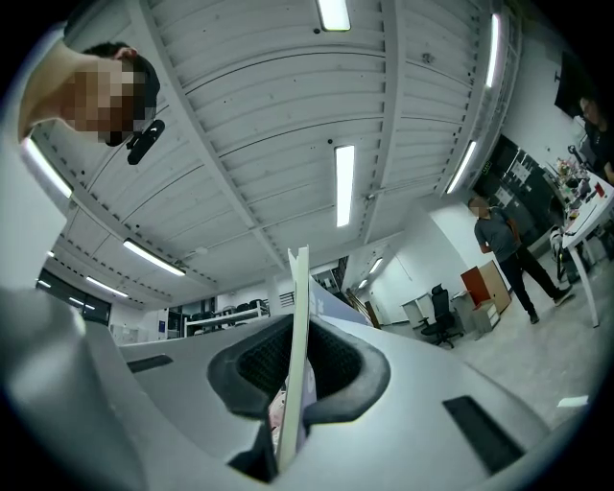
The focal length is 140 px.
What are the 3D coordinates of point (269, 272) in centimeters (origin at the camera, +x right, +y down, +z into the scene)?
(-85.9, 70.0, 335.2)

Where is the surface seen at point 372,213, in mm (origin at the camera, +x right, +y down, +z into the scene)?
(1229, -549, 2467)

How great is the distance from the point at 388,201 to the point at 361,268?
9.292ft

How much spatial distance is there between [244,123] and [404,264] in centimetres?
452.5

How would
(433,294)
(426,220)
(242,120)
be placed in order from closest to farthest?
(242,120)
(433,294)
(426,220)

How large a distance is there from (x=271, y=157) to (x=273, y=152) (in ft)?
0.212

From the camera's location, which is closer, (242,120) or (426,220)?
(242,120)

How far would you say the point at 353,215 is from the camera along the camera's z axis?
106.03 inches

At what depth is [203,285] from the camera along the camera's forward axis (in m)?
3.025

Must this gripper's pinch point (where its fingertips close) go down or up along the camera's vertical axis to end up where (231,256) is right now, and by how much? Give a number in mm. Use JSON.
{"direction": "down", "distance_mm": 210}

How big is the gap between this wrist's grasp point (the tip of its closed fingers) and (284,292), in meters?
7.842

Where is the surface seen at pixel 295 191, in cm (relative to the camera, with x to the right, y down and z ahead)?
(-14.2, -72.7, 194.4)

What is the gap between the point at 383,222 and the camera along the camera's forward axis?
308.1 centimetres

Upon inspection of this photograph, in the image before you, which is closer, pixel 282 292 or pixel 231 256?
pixel 231 256

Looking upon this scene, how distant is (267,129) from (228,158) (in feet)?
1.687

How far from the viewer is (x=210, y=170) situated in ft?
3.968

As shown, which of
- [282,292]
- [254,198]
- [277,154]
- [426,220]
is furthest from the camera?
[282,292]

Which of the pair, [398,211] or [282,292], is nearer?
[398,211]

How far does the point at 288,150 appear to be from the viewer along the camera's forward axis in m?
1.457

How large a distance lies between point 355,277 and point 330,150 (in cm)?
471.3

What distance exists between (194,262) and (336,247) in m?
3.148

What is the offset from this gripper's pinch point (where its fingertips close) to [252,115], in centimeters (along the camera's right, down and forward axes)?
(-49.4, -128.0, 96.6)

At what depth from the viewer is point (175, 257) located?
2261 millimetres

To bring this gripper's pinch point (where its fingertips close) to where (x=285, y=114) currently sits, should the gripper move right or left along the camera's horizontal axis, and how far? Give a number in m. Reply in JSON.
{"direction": "left", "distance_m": 0.188}

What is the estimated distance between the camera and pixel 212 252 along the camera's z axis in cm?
246.9

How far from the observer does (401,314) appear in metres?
4.073

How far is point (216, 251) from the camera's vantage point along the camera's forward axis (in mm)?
2476
